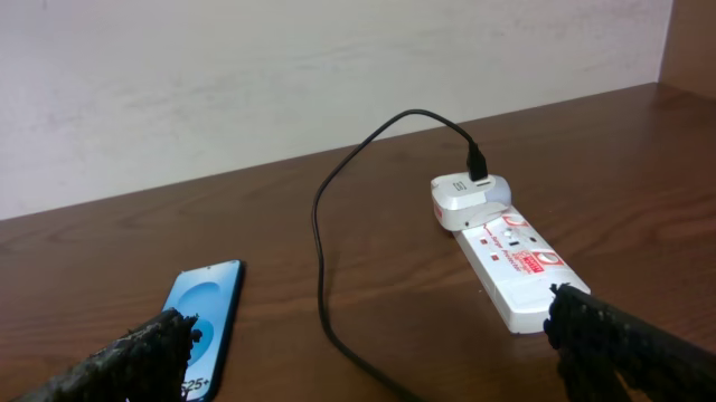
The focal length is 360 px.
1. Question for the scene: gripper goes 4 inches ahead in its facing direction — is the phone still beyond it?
Yep.
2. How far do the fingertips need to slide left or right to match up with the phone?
5.8 inches to the left.
